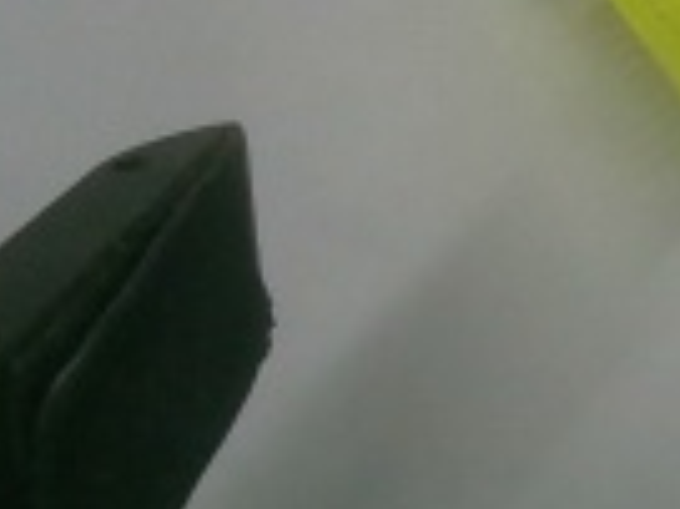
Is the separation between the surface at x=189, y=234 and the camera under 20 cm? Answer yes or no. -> Yes
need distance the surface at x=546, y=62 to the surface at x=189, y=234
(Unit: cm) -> Approximately 9.5 cm
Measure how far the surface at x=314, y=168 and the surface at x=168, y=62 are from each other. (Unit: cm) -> Approximately 2.7 cm
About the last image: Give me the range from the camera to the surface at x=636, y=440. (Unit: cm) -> Approximately 14.5 cm
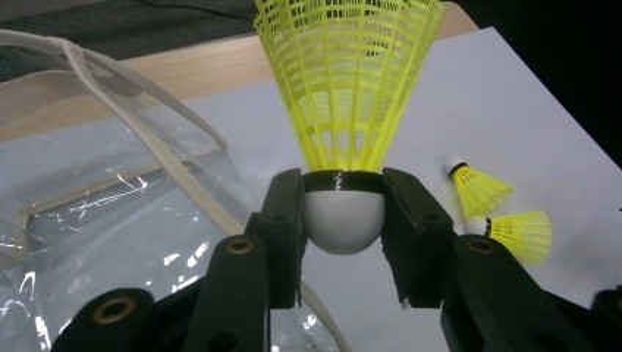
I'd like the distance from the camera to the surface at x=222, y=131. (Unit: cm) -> Approximately 38.6 cm
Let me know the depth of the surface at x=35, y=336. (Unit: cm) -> Approximately 27.0 cm
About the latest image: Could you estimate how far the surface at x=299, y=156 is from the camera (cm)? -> Approximately 39.5 cm
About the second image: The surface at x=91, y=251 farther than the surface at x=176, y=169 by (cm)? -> Approximately 15.4 cm
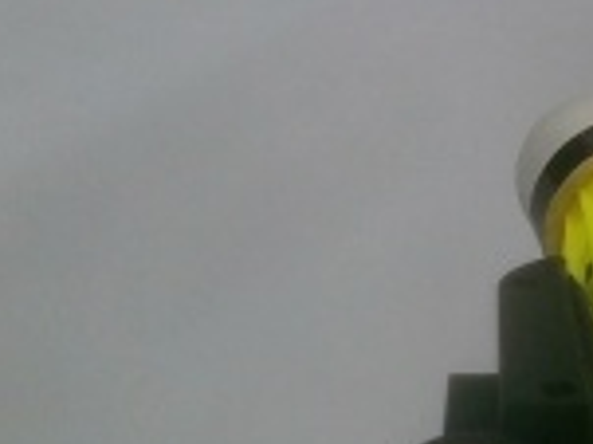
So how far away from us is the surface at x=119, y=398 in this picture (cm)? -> Approximately 28.1 cm
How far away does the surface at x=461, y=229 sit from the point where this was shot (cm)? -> Approximately 33.3 cm
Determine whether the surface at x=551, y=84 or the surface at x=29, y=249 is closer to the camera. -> The surface at x=29, y=249
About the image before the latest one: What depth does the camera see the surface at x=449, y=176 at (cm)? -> Approximately 42.4 cm
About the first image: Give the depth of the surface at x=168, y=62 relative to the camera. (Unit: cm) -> Approximately 16.5 cm
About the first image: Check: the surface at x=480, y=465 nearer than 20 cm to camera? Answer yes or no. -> Yes
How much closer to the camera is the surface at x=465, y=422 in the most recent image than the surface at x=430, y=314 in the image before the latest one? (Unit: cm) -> 26.1 cm
